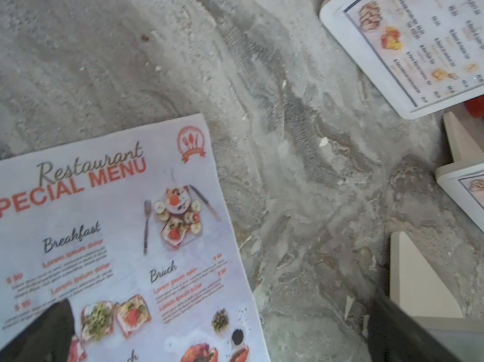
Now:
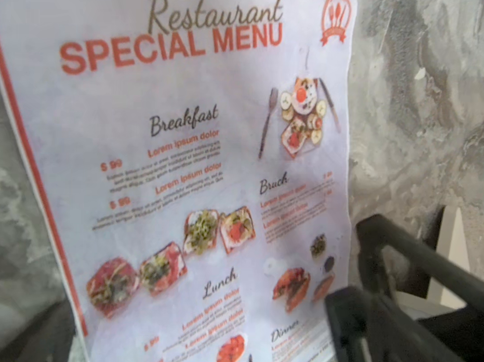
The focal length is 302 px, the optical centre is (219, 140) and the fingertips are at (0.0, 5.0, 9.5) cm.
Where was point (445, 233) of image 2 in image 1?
[394, 259]
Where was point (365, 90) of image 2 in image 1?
[279, 166]
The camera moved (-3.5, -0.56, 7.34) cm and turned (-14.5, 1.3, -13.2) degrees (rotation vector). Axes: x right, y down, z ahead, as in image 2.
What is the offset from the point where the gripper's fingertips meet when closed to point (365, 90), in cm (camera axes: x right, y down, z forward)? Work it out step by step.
Same point in image 1: (279, 166)
Lens distortion: small
Corrected for the turn = (279, 166) rotated by (14.5, -1.3, 13.2) degrees = (273, 102)
Parallax in x = 273 - 365 = -92 px
Pixels from centre = 273 - 219 = 54 px
Depth = (focal length * move right - pixels from centre * move ahead) / parallax = (302 * (-3.5) - 54 * 7.34) / (-92) = (-1057 - 396.36) / (-92) = -1453.36 / (-92) = 15.8 cm
Right of the camera = (x - centre x) * depth / focal length = (365 - 219) * 15.8 / 302 = 7.6 cm
Down from the camera = (y - centre y) * depth / focal length = (90 - 140) * 15.8 / 302 = -2.6 cm
Offset = (right, down, depth) - fingertips = (7.6, -2.6, 15.8) - (0.0, 5.0, 9.5) = (7.6, -7.6, 6.3) cm
Between the fingers? no
